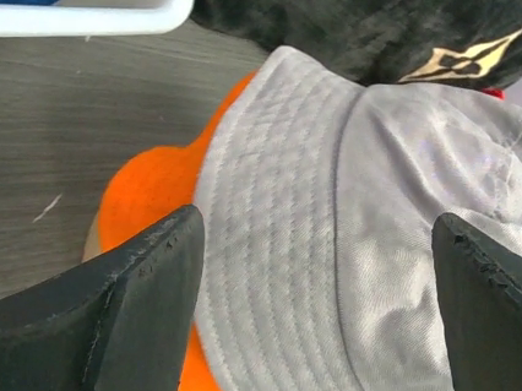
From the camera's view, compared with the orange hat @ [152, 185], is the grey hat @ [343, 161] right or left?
right
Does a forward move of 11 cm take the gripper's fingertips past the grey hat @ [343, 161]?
yes
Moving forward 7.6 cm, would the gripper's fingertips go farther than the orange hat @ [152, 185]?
yes
